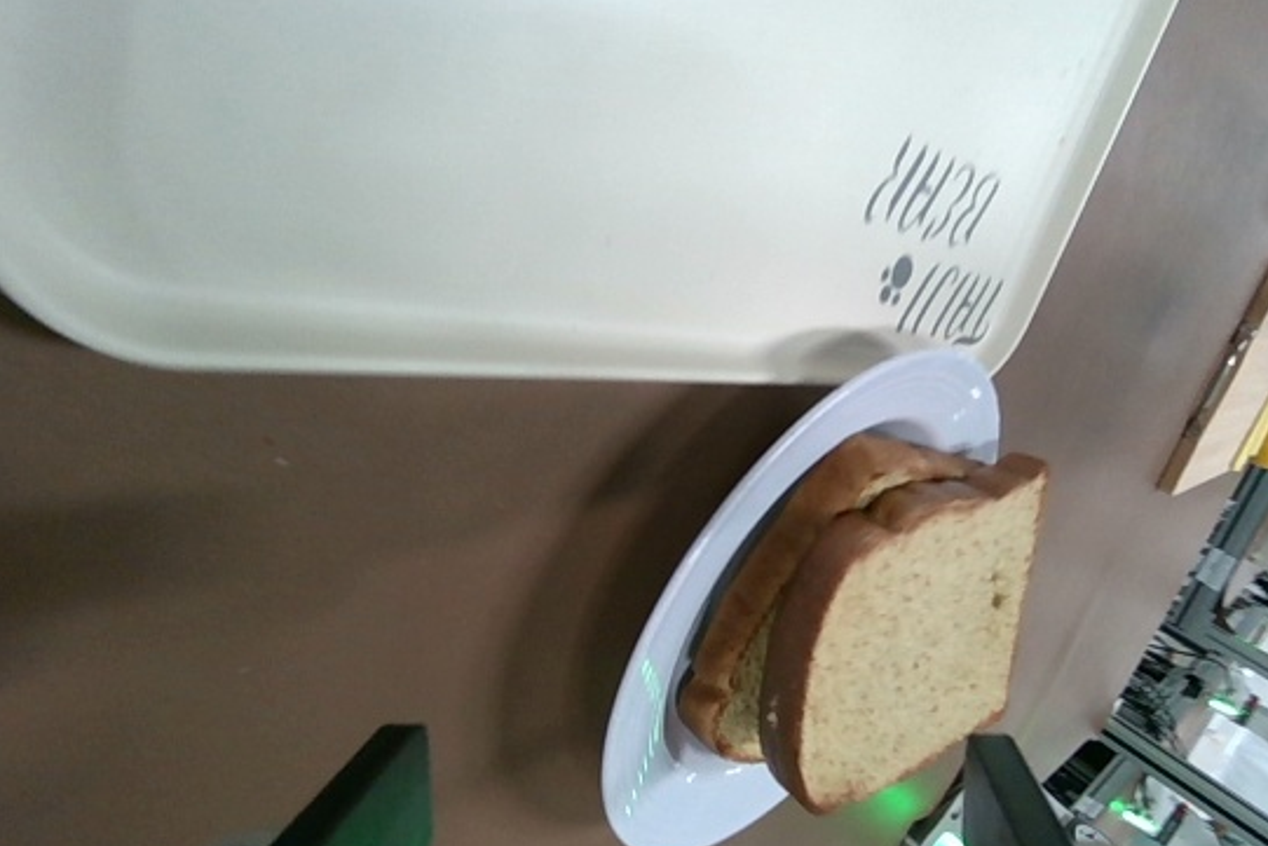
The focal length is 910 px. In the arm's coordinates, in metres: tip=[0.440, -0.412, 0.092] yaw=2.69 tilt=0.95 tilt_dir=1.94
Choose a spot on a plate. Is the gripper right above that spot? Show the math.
Plate: pixel (678, 790)
Where the gripper would land: (411, 515)
Offset right in the image: about 0.050 m
Offset up in the image: about -0.158 m
Image right, in the arm's axes = (cos(yaw), sin(yaw)) = (cos(2.69), sin(2.69)) = (-0.900, 0.436)
Image up, in the arm's axes = (-sin(yaw), cos(yaw)) = (-0.436, -0.900)
Move = offset right * image right + offset up * image up = 0.050 * (-0.900, 0.436) + (-0.158) * (-0.436, -0.900) = (0.024, 0.164) m
Target = tip + move = (0.440, -0.412) + (0.024, 0.164) = (0.464, -0.248) m
Length of the move = sqrt(0.024^2 + 0.164^2) = 0.166 m
Lined up (within 0.02 m)? 0.166 >= 0.02, so no
